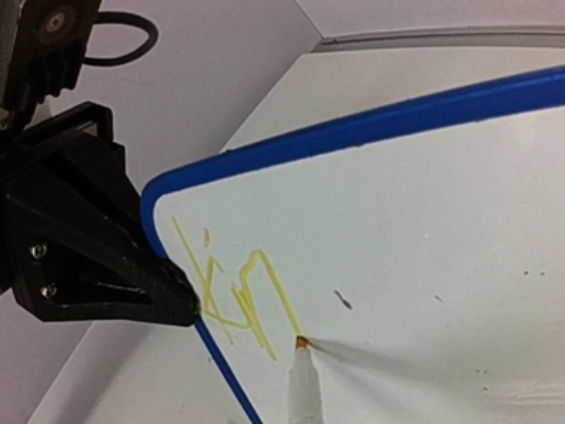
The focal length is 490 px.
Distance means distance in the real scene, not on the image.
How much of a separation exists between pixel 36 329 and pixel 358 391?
1.899 ft

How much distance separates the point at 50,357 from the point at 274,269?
0.592 meters

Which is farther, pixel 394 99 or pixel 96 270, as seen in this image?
pixel 394 99

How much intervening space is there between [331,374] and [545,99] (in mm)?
101

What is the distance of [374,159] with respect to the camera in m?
0.099

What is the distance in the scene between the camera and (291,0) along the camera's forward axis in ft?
2.274

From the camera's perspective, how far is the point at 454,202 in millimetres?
93

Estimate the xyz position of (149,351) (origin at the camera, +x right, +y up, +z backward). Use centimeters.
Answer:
(-13.8, -14.0, -47.6)

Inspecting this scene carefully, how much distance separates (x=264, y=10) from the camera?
0.674 metres

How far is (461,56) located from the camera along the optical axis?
454 millimetres

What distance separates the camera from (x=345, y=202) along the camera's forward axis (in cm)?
10.8

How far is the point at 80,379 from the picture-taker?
0.538 m

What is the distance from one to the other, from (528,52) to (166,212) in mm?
385

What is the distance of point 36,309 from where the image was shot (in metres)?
0.185

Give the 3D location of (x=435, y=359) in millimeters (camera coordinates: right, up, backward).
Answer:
(38, -37, -115)

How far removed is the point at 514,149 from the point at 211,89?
612 millimetres

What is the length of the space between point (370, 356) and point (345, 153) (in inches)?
2.29

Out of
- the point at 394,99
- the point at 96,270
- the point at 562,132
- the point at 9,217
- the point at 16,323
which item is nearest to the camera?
the point at 562,132

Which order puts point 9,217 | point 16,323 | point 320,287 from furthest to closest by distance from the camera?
point 16,323 > point 9,217 > point 320,287

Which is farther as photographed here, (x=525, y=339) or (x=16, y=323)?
(x=16, y=323)

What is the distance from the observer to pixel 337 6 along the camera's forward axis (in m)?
0.638

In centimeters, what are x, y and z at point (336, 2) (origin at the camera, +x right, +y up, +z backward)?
(7.0, 29.0, -63.4)

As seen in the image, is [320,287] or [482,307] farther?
[320,287]
